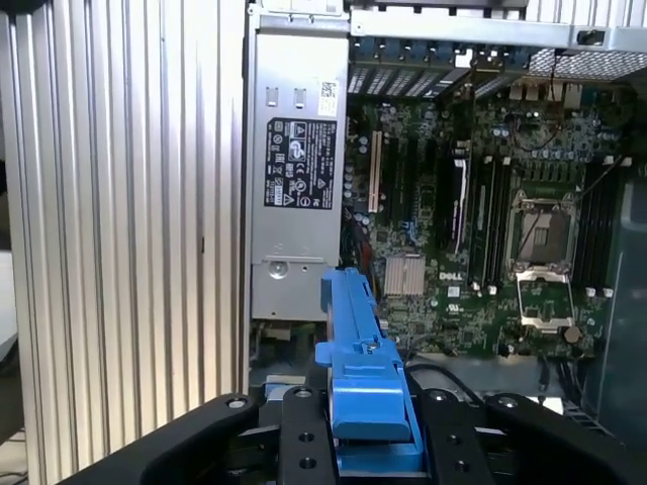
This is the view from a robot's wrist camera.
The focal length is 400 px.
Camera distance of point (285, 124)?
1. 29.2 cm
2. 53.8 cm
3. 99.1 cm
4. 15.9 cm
1
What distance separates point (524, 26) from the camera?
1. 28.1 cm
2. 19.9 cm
1
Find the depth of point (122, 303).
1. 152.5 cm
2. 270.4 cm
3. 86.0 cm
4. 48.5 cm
4
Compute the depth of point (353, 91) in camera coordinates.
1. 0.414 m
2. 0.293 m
1
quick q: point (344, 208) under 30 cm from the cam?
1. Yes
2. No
2
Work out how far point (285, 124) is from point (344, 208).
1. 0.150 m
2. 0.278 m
1
